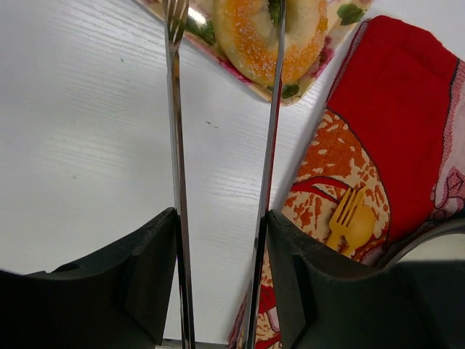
**Should the gripper move right or left so that it ends up farther from the bagel at pixel (245, 30)?**
left

**To get the plate at pixel (346, 14) over to the thin metal tong blade at pixel (264, 203), would it have to go right or left in the image?**
left

**In the image, should the thin metal tong blade at pixel (264, 203) move up or down to reach the plate at pixel (346, 14)?**
up

**Judging by the image, which way, down or up, should the thin metal tong blade at pixel (264, 203) go to reach the bagel at pixel (245, 30)?**
up

